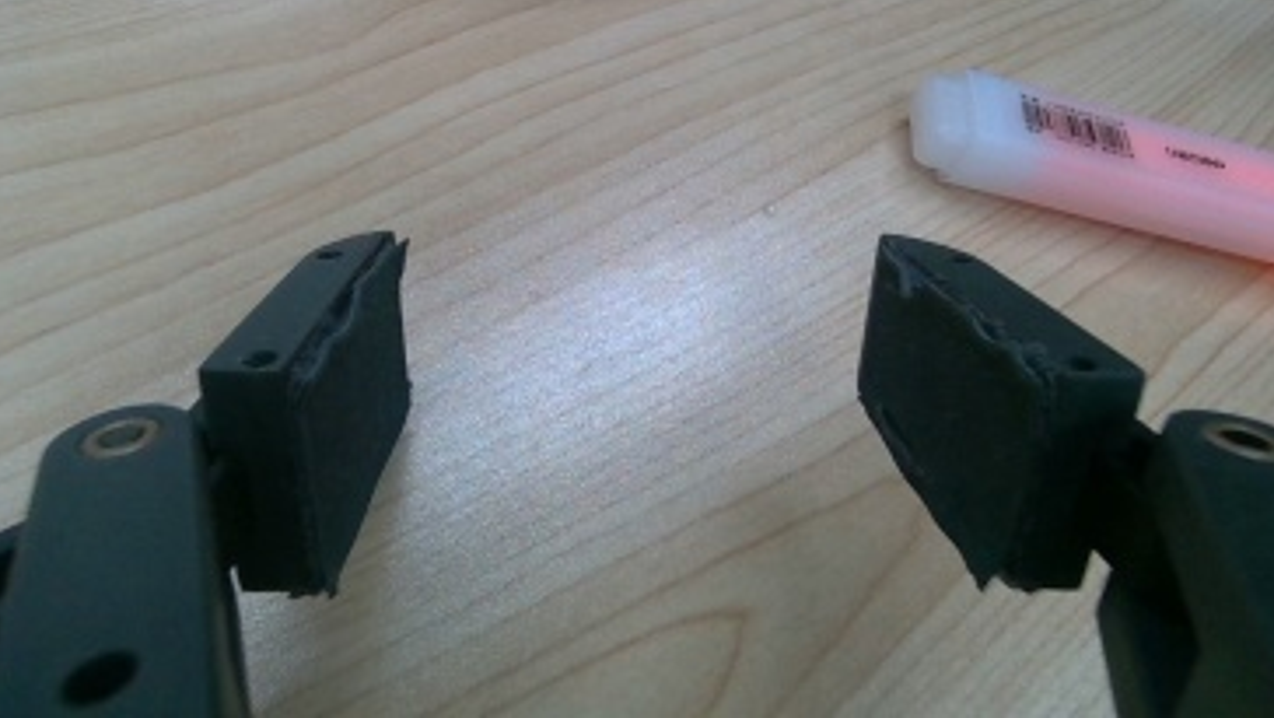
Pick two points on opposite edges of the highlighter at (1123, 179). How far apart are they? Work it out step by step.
Real size ≈ 2.2 cm
Opposite edges: (1113, 221), (1139, 119)
Size in the image = √((1139 − 1113)² + (221 − 119)²) = 105 px
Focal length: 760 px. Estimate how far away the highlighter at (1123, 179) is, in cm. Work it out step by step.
Distance from the camera = focal length × real size ÷ size in the image = 760 × 2.2 ÷ 105 = 15.9 cm
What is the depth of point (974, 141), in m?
0.147
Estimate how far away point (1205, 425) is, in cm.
6.5
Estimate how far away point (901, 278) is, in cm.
8.8
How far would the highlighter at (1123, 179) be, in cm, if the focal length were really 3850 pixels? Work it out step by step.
Distance from the camera = focal length × real size ÷ size in the image = 3850 × 2.2 ÷ 105 = 80.7 cm
